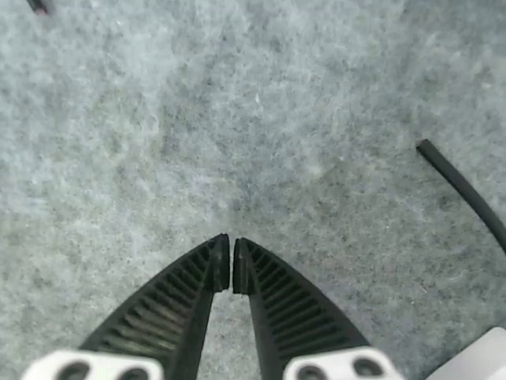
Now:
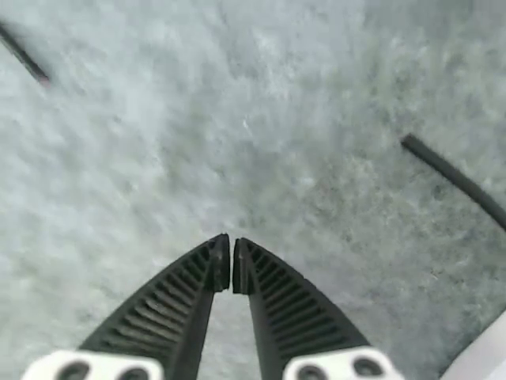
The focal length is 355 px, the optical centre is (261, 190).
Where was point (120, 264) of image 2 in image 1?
[96, 230]
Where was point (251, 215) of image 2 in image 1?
[248, 198]
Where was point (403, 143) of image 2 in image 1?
[418, 148]
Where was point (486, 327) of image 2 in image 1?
[466, 346]
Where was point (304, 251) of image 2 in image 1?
[298, 244]
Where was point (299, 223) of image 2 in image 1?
[297, 214]
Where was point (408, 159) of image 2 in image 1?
[420, 165]
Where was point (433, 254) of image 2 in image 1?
[427, 266]
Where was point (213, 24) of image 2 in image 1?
out of view
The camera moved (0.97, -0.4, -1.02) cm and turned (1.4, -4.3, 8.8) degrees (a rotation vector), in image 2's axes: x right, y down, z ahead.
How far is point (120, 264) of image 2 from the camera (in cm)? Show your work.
In image 1: (96, 230)
Lens distortion: small
With the camera's turn undone = (96, 230) rotated by (-1.4, 4.3, -8.8) degrees = (135, 260)
Shift in x = 135 − 120 = 15 px
Pixels from centre = 135 − 261 = -126 px
Depth = (focal length × move right − pixels from centre × move ahead) / shift = (355 × 0.97 − (-126) × (-1.02)) / 15 = (344.35 − 128.52) / 15 = 215.83 / 15 = 14.4 cm
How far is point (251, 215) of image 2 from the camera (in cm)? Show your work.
In image 1: (248, 198)
Lens distortion: small
With the camera's turn undone = (248, 198) rotated by (-1.4, 4.3, -8.8) degrees = (277, 207)
Shift in x = 277 − 251 = 26 px
Pixels from centre = 277 − 261 = 16 px
Depth = (focal length × move right − pixels from centre × move ahead) / shift = (355 × 0.97 − 16 × (-1.02)) / 26 = (344.35 − (-16.32)) / 26 = 360.67 / 26 = 13.9 cm
